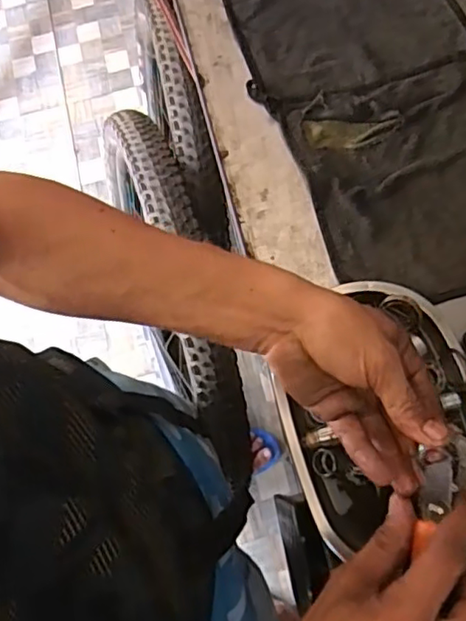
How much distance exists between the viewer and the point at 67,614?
0.280 meters

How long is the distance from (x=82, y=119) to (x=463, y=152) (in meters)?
1.231

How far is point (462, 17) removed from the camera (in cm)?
56.2

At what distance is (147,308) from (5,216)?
4.14 inches

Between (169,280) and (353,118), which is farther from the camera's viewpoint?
(353,118)

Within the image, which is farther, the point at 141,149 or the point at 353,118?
the point at 141,149

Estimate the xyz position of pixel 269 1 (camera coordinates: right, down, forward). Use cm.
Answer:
(3.9, -33.1, 58.7)

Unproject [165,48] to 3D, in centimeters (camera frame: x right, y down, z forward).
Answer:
(-9.7, -37.4, 79.6)

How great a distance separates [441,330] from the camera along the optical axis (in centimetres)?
47.7

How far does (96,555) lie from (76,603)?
0.067ft

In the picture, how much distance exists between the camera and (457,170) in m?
0.529

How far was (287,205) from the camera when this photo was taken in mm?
538

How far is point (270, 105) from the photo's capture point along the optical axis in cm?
55.1

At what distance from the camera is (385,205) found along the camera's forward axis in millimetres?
529

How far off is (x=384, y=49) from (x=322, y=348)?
36.2 centimetres

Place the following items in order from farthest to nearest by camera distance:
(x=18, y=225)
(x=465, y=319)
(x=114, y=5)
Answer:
(x=114, y=5)
(x=465, y=319)
(x=18, y=225)

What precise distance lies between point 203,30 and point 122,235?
1.089 ft

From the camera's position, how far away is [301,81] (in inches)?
22.41

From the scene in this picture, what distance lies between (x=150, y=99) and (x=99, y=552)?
3.697ft

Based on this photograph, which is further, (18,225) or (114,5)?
(114,5)

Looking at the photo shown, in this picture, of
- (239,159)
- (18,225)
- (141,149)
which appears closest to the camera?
(18,225)

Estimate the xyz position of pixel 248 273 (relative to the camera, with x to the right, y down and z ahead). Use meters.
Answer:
(0.010, -0.025, 0.378)

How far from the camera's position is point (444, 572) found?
0.332 m
